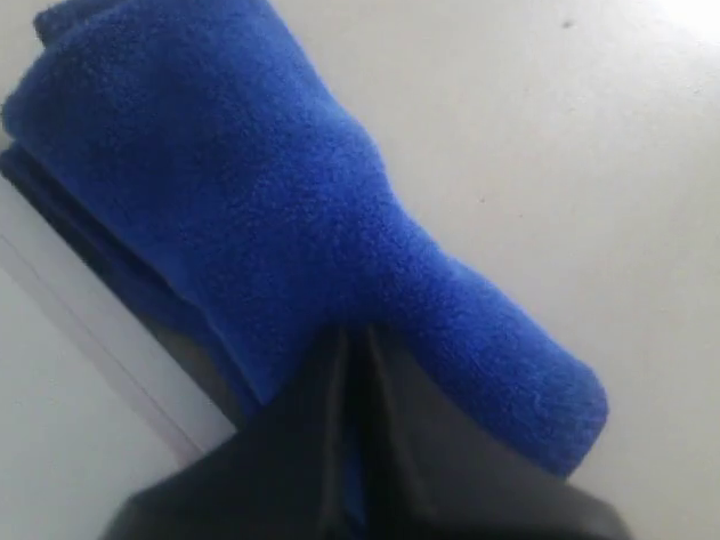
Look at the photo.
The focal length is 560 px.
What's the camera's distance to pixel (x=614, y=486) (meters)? 0.168
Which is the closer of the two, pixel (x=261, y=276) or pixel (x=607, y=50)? pixel (x=261, y=276)
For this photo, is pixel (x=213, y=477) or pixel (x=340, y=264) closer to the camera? pixel (x=213, y=477)
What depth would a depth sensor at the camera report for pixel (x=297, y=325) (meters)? 0.127
